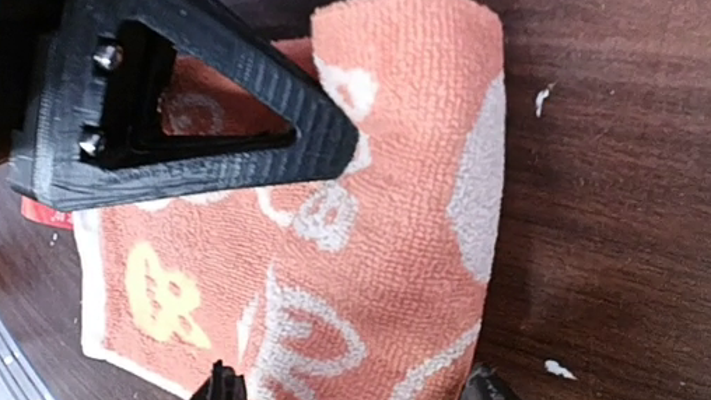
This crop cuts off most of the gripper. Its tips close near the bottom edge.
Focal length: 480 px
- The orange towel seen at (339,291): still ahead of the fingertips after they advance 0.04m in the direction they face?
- no
